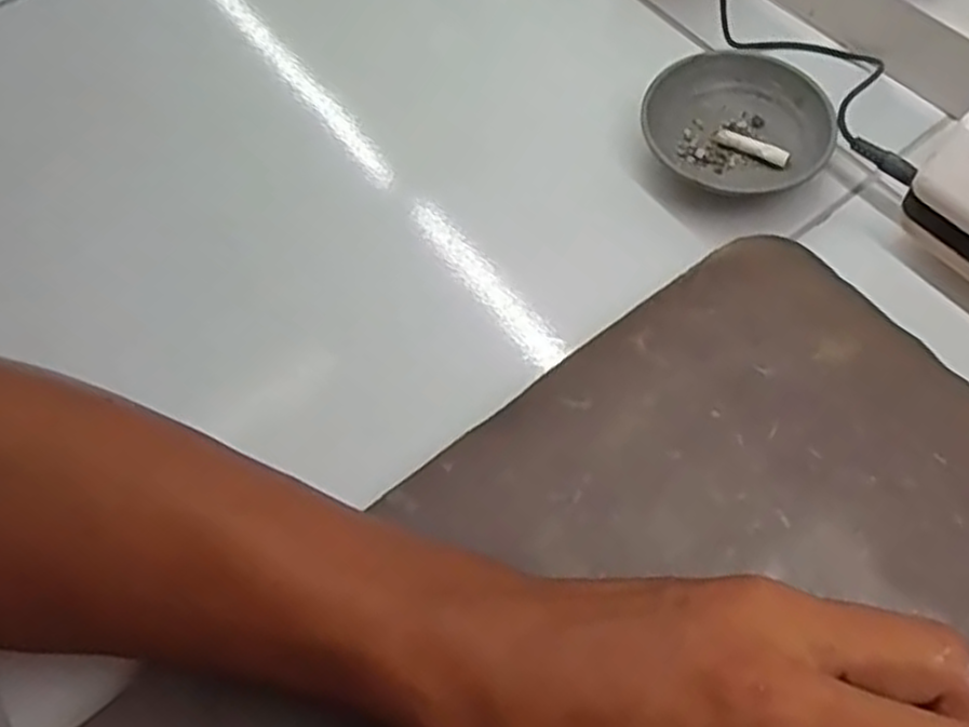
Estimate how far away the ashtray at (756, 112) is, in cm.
41.0
